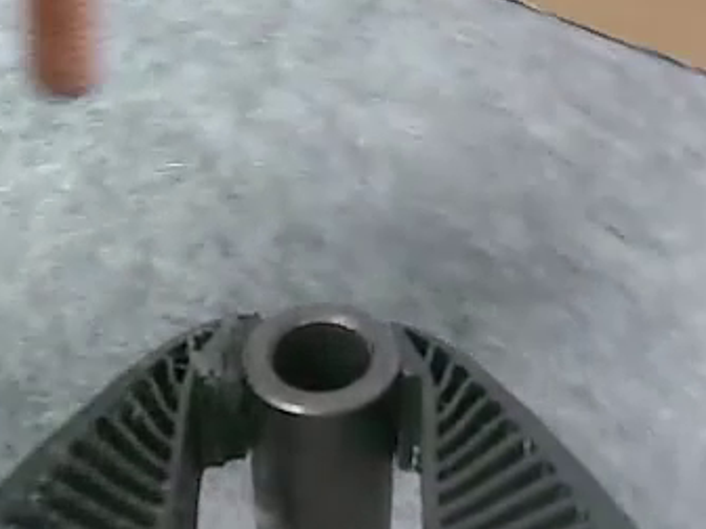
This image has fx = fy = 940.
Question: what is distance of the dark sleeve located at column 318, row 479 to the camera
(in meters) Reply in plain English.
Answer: The dark sleeve located at column 318, row 479 sits 0.123 m from the camera.

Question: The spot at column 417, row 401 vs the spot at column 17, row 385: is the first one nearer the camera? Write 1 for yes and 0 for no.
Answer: 1

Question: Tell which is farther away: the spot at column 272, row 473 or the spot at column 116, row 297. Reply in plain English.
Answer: Of the spot at column 272, row 473 and the spot at column 116, row 297, the one with the larger depth is the spot at column 116, row 297.

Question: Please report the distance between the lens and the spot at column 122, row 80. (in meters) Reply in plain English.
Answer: The distance between the lens and the spot at column 122, row 80 is 0.286 m.

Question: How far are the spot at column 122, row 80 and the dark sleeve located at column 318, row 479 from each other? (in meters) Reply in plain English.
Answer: The distance from the spot at column 122, row 80 to the dark sleeve located at column 318, row 479 is 0.194 m.

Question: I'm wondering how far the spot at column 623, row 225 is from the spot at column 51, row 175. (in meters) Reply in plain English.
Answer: The distance of the spot at column 51, row 175 from the spot at column 623, row 225 is about 0.163 m.

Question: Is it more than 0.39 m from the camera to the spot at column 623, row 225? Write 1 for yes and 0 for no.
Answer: 0

